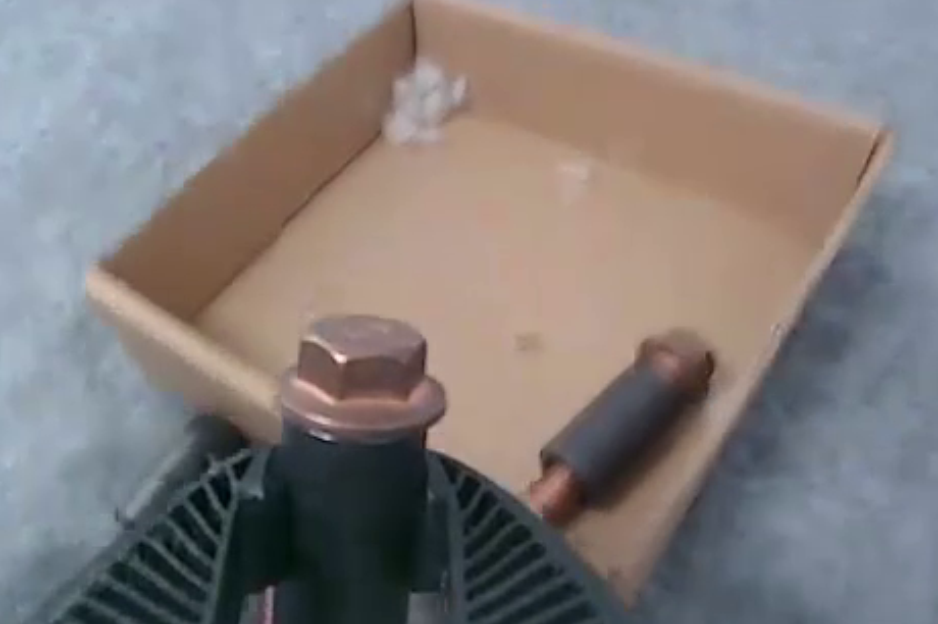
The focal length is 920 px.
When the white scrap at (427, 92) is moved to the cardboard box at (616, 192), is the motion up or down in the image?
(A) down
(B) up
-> A
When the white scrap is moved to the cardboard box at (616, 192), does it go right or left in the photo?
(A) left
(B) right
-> B
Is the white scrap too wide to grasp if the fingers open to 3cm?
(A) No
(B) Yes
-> A
